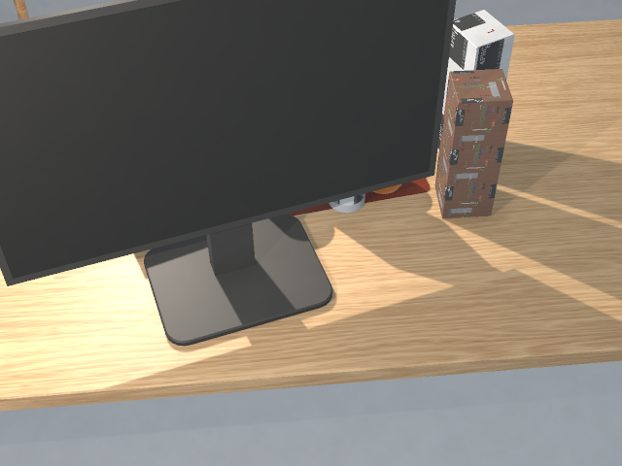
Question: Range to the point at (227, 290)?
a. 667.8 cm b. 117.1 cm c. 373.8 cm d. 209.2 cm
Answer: b

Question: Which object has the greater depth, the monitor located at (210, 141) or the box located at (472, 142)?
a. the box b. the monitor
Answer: a

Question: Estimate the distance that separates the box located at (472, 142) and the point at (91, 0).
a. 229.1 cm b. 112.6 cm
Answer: a

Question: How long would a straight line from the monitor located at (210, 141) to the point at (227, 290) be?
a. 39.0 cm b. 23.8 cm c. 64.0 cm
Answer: b

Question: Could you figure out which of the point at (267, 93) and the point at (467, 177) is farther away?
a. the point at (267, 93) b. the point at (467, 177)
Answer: b

